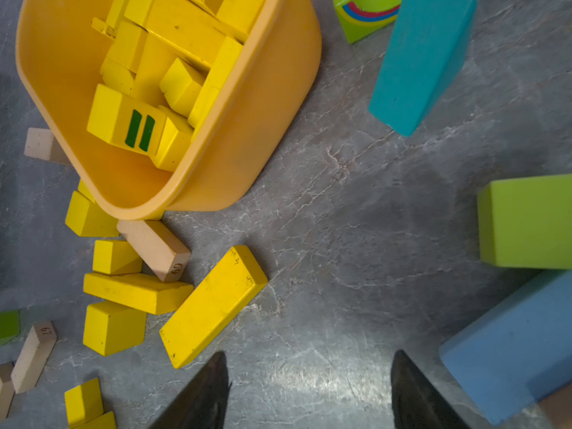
To reach the light-blue rectangular block at (554, 330), the hand has to go right.
The vertical component of the light-blue rectangular block at (554, 330)'s offset from the gripper axis, in the wrist image, is 1.1 cm up.
